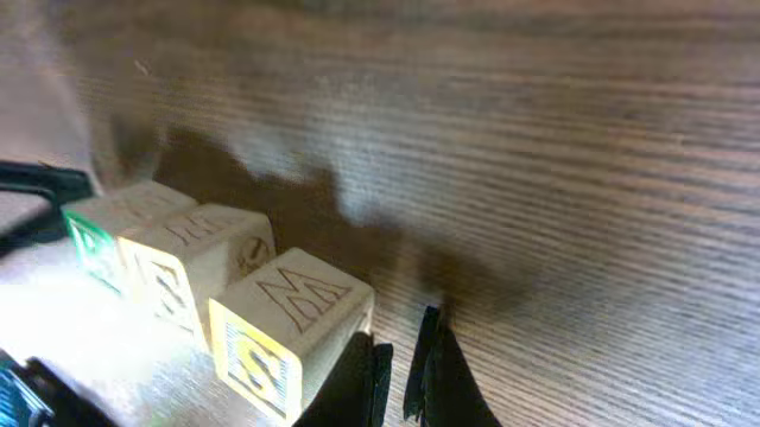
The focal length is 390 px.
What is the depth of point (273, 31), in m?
0.097
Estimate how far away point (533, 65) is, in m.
0.070
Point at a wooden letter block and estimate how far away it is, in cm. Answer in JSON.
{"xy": [289, 314], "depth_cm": 9.0}
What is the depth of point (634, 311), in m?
0.075
